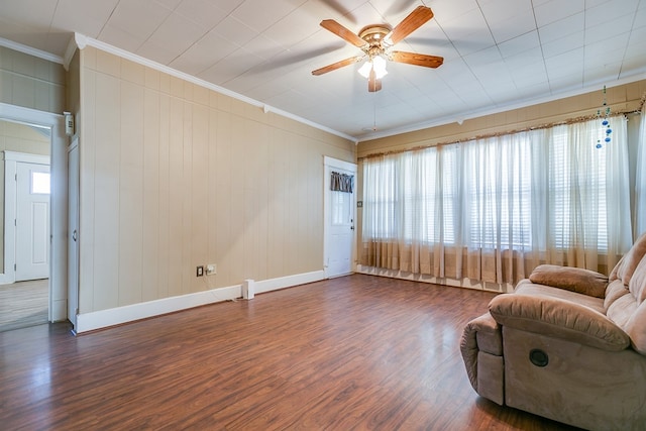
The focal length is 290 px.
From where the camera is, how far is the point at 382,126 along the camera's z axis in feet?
17.7

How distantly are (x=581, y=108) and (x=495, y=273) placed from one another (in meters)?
2.49

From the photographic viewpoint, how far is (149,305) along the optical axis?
3.21 metres

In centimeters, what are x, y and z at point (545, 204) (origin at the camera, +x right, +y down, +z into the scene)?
(306, -15, 396)

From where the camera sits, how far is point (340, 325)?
9.98 feet

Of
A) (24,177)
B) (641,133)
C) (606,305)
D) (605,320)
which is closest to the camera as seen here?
(605,320)

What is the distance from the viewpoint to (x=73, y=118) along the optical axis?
3.01 m

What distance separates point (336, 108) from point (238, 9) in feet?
7.52

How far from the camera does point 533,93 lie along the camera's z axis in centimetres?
397

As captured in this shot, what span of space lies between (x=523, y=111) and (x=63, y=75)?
5949mm

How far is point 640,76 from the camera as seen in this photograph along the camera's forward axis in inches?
134

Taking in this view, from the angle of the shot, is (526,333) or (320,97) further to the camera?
(320,97)

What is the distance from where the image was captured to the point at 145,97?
3223 mm

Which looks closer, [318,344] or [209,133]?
[318,344]

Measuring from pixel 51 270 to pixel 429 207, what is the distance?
205 inches

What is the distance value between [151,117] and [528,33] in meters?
3.95

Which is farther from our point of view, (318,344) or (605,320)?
(318,344)

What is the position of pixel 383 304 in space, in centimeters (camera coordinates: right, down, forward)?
(80, 118, 381)

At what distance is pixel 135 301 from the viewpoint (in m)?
3.12

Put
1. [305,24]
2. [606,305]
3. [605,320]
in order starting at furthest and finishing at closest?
[305,24] > [606,305] > [605,320]

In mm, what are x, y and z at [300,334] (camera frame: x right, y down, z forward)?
(-220, 1152, 2785)

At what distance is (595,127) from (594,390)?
3.69m

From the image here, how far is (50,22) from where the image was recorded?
8.43 feet
